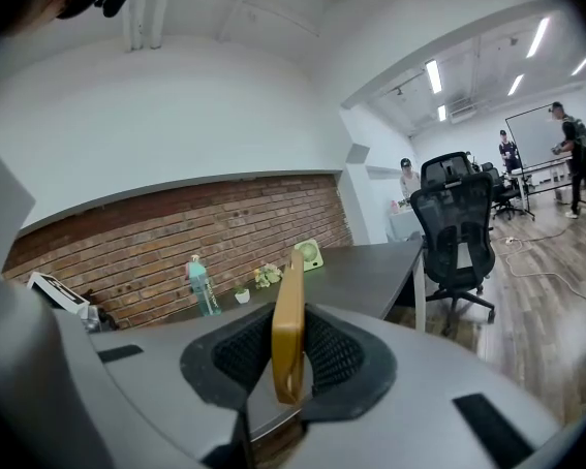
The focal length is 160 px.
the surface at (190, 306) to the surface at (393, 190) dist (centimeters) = 316.8
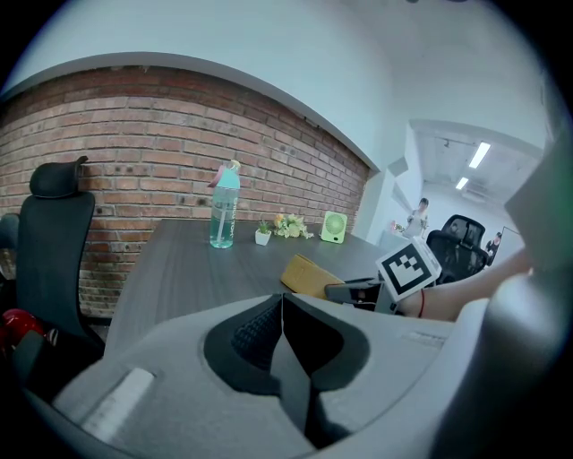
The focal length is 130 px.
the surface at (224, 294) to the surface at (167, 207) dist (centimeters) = 53.2
